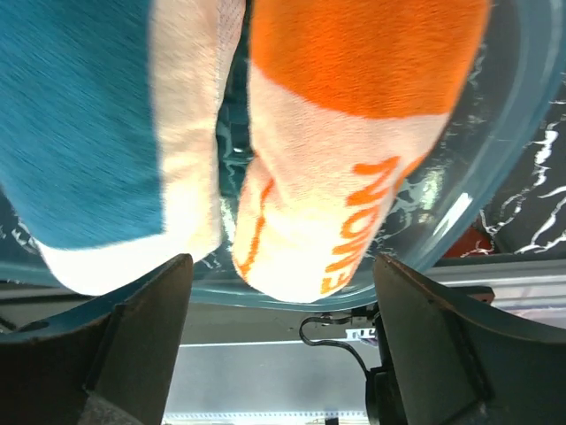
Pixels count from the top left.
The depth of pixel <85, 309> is 9 cm.
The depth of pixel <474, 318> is 8 cm.
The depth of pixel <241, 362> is 53 cm.
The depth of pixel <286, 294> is 22 cm.
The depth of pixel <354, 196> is 17 cm.
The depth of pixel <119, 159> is 16 cm.
